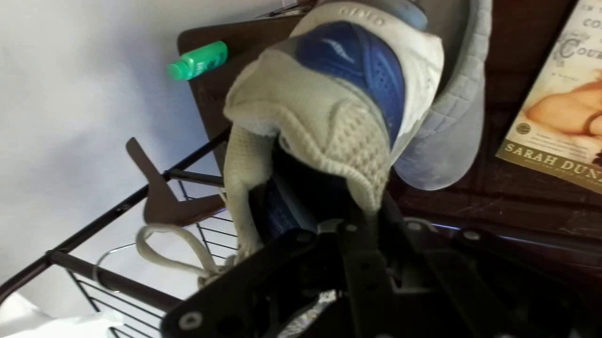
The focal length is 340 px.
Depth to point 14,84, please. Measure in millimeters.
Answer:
The camera is 579 mm from point 14,84.
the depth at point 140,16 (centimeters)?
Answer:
The camera is 75.8 cm from point 140,16.
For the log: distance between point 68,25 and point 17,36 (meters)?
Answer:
Somewhere around 0.089 m.
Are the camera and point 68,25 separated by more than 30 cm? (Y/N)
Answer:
Y
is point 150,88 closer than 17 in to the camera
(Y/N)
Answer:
N
